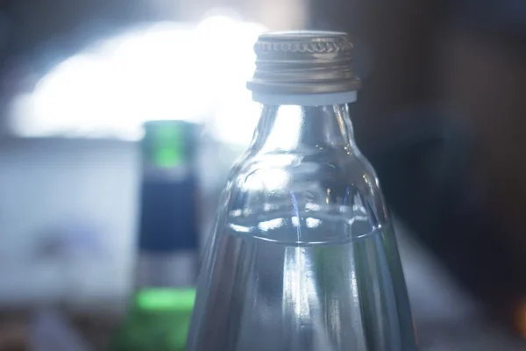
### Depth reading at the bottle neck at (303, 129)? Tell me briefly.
Around 0.292 m.

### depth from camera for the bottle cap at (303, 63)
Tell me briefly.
Somewhere near 0.267 m.

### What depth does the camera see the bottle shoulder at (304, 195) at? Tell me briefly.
Estimated at 0.292 m.

